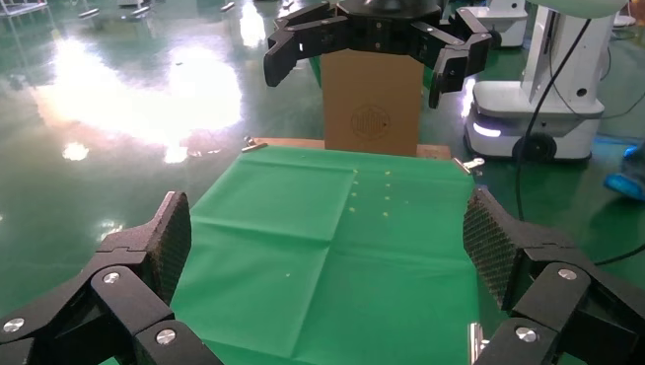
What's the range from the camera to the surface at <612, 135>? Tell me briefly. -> The estimated depth of the surface at <612, 135> from the camera is 88.6 inches.
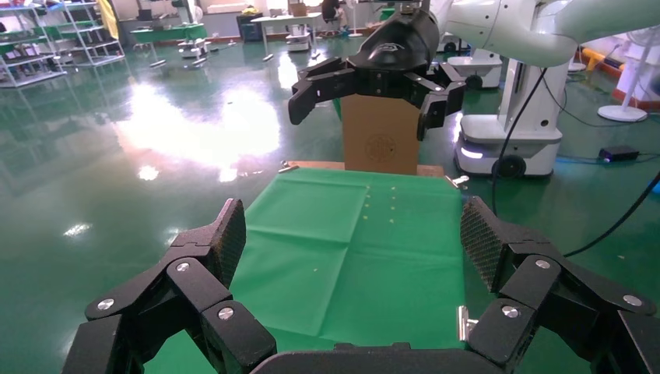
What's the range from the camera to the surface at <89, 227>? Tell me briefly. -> The estimated depth of the surface at <89, 227> from the camera is 73.2 inches.
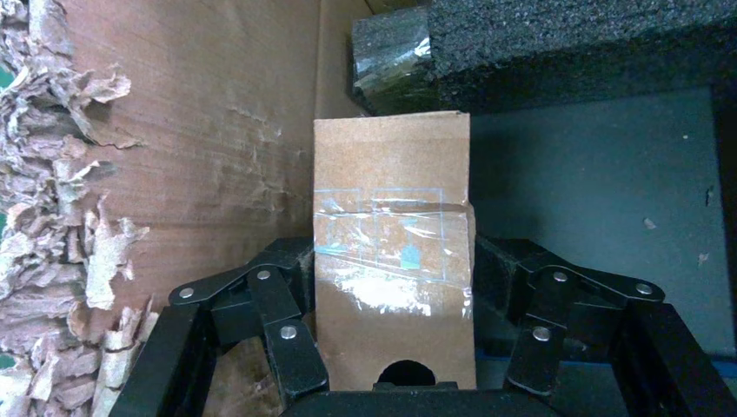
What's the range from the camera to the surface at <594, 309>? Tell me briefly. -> The estimated depth of the surface at <594, 309> from the camera is 4.2 inches.
